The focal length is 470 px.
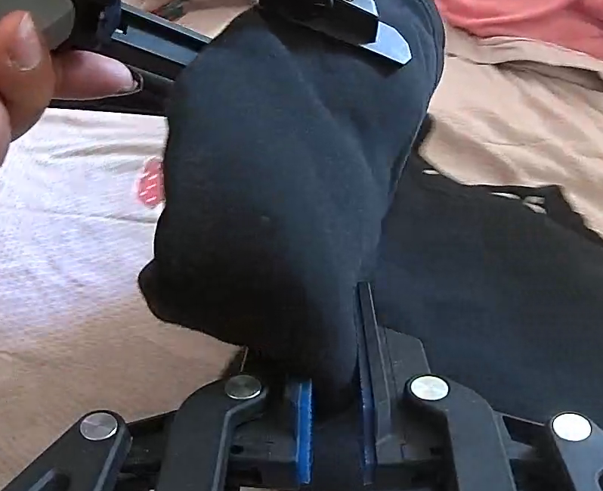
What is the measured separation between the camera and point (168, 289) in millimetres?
86

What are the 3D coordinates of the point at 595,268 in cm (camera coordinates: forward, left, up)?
(24.7, -18.1, -2.0)

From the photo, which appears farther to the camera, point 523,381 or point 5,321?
point 5,321

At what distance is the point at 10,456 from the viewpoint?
169 millimetres

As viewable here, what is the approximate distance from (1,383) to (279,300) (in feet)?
0.63

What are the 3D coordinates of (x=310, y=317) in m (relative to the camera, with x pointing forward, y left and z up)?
(0.091, -0.002, -0.014)

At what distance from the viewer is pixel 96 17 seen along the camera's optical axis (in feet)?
0.33

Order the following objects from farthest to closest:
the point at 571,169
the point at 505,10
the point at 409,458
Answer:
the point at 505,10, the point at 571,169, the point at 409,458

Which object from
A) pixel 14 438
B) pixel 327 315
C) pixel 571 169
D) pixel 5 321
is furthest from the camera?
pixel 571 169

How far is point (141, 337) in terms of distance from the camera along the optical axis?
22.6cm

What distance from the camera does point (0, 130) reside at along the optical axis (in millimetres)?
78

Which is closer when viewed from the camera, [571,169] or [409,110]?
[409,110]

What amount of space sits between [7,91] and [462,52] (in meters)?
0.50

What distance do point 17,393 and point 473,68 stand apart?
1.644 feet

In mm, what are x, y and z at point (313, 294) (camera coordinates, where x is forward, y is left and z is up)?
(91, -2, -10)

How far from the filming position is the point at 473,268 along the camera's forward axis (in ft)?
0.80

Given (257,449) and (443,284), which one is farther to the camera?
(443,284)

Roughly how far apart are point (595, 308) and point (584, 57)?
13.22 inches

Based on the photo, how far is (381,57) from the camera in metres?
0.14

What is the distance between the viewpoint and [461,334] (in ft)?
0.70

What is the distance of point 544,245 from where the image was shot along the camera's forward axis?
0.833ft

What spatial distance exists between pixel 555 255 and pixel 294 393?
225mm

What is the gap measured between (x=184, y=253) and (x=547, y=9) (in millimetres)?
545
